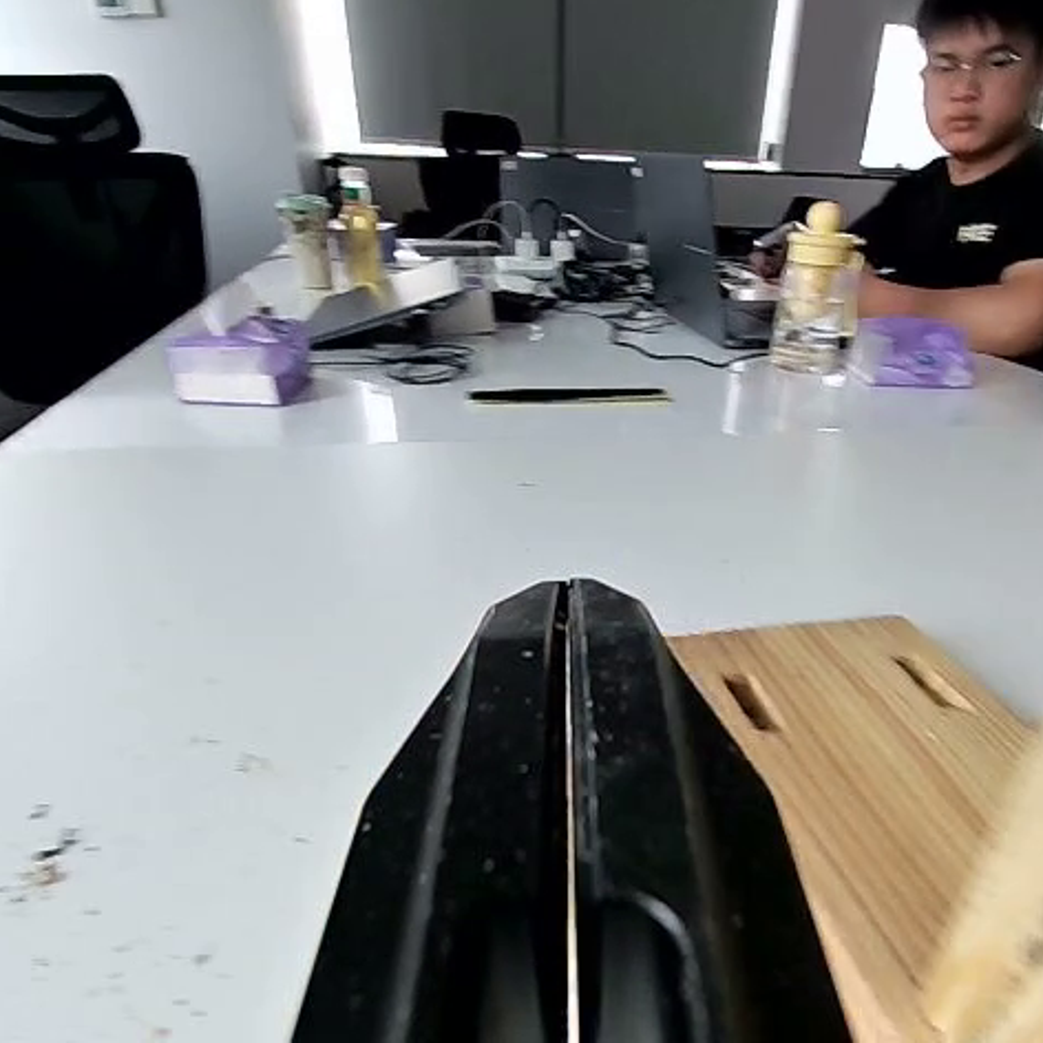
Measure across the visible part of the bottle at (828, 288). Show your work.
True size ≈ 8.6 cm
Endpoints: (783, 281), (855, 293)
Size in pixels = sqrt((855 - 783)^2 + (293 - 281)^2) = 73 px
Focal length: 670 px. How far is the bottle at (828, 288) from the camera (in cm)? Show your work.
Depth = focal length * true size / size in pixels = 670 * 8.6 / 73 = 78.9 cm
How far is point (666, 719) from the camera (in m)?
0.067
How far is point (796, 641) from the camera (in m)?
0.324
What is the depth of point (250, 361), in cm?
63.6
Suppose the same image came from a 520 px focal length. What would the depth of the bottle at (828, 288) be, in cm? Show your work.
Depth = focal length * true size / size in pixels = 520 * 8.6 / 73 = 61.3 cm
